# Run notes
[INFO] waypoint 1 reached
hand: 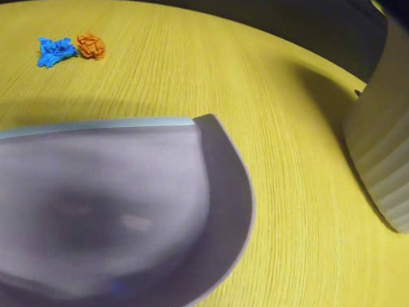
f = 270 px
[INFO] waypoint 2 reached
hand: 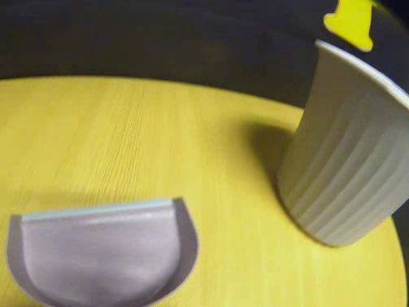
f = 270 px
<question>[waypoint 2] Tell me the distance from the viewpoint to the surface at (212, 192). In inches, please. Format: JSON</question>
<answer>{"result_in": 11.9}</answer>
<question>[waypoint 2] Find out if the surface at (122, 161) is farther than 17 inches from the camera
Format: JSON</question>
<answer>{"result": false}</answer>
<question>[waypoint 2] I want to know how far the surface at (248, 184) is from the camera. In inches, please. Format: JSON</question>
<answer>{"result_in": 13.0}</answer>
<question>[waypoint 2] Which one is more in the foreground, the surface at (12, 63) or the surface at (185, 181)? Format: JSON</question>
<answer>{"result": "surface at (185, 181)"}</answer>
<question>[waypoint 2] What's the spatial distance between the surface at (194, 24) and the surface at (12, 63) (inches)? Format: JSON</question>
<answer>{"result_in": 13.7}</answer>
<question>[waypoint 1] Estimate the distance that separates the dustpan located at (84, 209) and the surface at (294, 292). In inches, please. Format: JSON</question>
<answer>{"result_in": 6.2}</answer>
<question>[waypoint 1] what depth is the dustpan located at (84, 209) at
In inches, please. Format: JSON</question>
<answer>{"result_in": 5.4}</answer>
